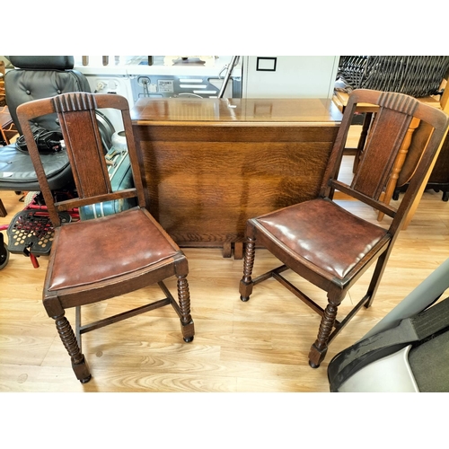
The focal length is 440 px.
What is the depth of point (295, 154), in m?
1.736
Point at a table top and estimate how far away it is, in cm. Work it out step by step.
Position in the image: (235, 110)
Edges: (131, 110), (339, 112)
Apparent size = √((339 − 131)² + (112 − 110)²) = 208 px
Physical size ≈ 83.6 cm
Distance from the camera = focal length × physical size / apparent size = 440 × 83.6 / 208 = 176.8 cm
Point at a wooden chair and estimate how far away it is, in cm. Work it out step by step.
Position in the image: (101, 238)
Edges: (71, 95), (90, 378)
Apparent size = √((90 − 71)² + (378 − 95)²) = 284 px
Physical size ≈ 94.2 cm
Distance from the camera = focal length × physical size / apparent size = 440 × 94.2 / 284 = 145.9 cm
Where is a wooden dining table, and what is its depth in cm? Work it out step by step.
Position in the image: (230, 162)
Edges: (145, 181), (334, 136)
Apparent size = √((334 − 145)² + (181 − 136)²) = 194 px
Physical size ≈ 78.3 cm
Distance from the camera = focal length × physical size / apparent size = 440 × 78.3 / 194 = 177.6 cm
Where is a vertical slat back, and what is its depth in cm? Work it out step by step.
Position in the image: (383, 143)
Edges: (365, 194), (401, 94)
Apparent size = √((401 − 365)² + (194 − 94)²) = 106 px
Physical size ≈ 36.8 cm
Distance from the camera = focal length × physical size / apparent size = 440 × 36.8 / 106 = 152.8 cm
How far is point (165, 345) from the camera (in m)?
1.663
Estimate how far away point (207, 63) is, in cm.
220.0
